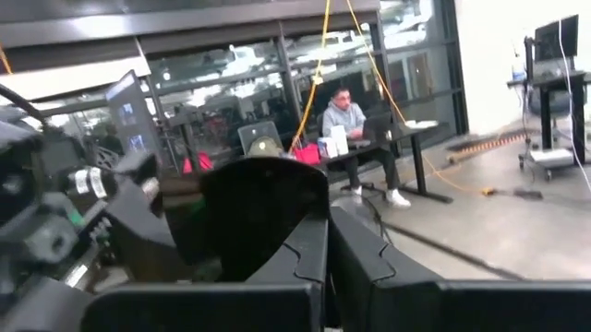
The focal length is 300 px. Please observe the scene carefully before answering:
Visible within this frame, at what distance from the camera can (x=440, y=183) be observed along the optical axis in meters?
3.454

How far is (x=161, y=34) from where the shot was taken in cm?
311.2

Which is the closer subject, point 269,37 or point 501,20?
point 269,37

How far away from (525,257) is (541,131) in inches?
88.17

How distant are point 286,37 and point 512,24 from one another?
3.464 meters

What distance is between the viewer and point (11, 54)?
268.8cm

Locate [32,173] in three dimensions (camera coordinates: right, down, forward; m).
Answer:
(-0.125, 0.004, 0.138)

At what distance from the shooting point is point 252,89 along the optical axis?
371.6 cm

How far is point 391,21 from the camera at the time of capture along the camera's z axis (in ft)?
14.343

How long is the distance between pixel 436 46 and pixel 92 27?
4591 mm

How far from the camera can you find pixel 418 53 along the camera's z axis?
15.170ft

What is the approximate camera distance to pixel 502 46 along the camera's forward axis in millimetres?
4558

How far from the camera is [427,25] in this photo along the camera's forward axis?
4609 millimetres

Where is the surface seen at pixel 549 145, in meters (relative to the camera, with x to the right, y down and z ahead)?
(2.697, -0.229, 3.214)

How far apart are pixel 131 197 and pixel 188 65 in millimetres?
3648

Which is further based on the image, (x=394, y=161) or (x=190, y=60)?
(x=190, y=60)

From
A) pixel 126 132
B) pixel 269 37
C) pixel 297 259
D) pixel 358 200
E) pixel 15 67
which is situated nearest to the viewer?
pixel 297 259

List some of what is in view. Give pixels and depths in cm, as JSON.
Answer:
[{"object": "mini black plate", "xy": [263, 207], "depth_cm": 11.9}]
